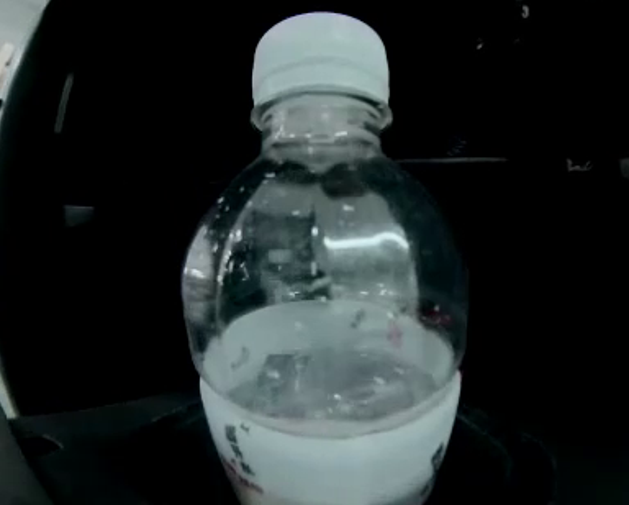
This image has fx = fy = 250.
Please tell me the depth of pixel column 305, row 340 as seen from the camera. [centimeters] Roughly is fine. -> 7 centimeters
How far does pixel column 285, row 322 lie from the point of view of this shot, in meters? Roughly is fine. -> 0.07 meters
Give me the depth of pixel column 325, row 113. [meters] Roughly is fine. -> 0.08 meters
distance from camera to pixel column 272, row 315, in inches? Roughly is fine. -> 3 inches
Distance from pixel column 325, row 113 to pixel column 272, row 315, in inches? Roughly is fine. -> 3 inches
